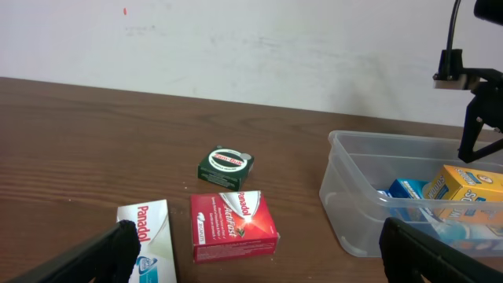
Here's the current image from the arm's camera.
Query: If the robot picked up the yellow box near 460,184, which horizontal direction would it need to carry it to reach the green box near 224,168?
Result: left
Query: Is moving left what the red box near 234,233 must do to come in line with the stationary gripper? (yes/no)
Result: no
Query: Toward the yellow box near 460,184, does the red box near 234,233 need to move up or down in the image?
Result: up
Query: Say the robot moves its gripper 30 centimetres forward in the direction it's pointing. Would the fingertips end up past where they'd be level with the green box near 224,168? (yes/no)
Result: yes
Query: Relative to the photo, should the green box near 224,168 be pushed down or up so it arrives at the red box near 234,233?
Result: down
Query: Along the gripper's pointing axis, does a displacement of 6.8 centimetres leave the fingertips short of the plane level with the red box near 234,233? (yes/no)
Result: yes
